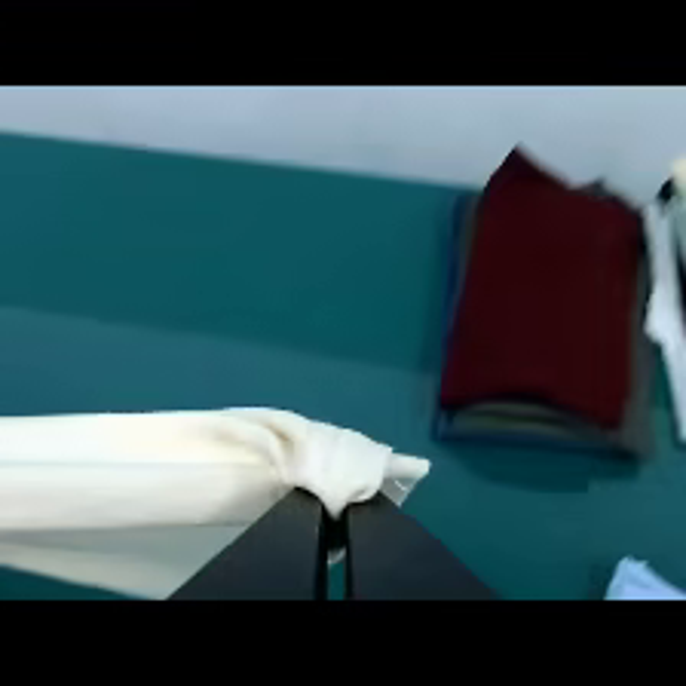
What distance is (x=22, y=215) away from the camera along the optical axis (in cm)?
97.5

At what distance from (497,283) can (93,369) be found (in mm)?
457

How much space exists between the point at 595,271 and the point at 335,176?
16.22 inches

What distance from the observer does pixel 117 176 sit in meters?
1.02

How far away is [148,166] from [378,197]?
34.3 cm

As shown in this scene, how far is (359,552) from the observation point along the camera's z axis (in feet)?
0.42

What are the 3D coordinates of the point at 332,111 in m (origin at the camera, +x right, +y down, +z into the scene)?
(0.047, -0.365, 0.952)

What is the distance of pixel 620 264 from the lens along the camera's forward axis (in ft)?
2.49

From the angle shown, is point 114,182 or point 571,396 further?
point 114,182

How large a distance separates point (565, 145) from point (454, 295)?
11.55 inches

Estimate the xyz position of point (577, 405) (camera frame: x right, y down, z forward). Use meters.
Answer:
(0.268, 0.024, 0.674)

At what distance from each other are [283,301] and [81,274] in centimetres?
26.5

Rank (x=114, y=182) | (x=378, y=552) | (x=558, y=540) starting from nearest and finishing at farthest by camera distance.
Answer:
(x=378, y=552) < (x=558, y=540) < (x=114, y=182)

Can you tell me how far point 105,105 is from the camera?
1.03 meters

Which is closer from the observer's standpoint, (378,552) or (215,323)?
(378,552)

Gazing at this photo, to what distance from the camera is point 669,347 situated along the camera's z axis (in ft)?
2.47

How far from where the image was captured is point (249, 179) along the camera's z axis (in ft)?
3.31

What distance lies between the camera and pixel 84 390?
2.564ft

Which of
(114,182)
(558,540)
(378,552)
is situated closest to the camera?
(378,552)

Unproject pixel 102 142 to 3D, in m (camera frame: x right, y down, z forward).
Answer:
(-0.299, -0.366, 1.077)

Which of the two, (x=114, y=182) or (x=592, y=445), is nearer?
(x=592, y=445)

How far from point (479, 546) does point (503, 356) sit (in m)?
0.19

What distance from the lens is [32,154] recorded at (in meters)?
1.06
